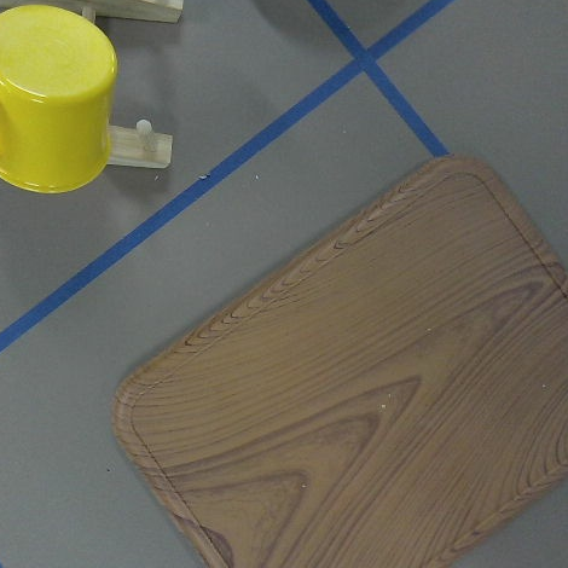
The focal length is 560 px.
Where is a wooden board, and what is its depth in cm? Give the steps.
Location: (378, 405)
Endpoints: (191, 539), (565, 274)
Size in the image = sqrt((565 - 191)**2 + (539 - 274)**2) = 458 px
Actual size ~ 29.6 cm
Distance from the camera = focal length * actual size / size in the image = 560 * 29.6 / 458 = 36.2 cm
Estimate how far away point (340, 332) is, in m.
0.359
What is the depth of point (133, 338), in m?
0.369
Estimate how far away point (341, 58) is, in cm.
38.1
